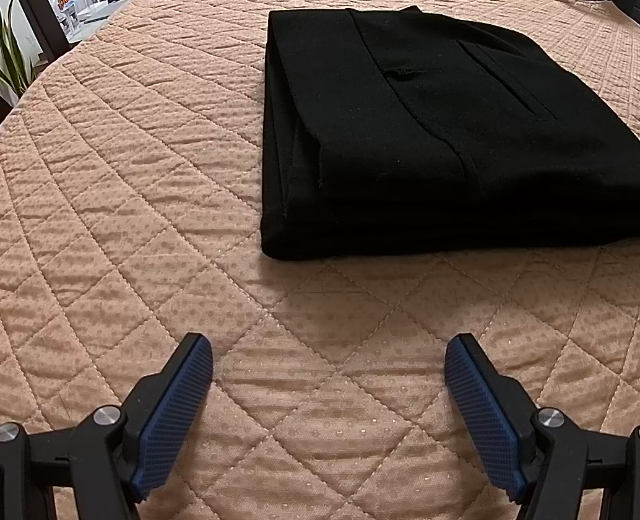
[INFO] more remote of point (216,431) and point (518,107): point (518,107)
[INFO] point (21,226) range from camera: 15.5cm
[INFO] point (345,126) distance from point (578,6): 65.5cm
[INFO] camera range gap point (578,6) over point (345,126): 29.9cm
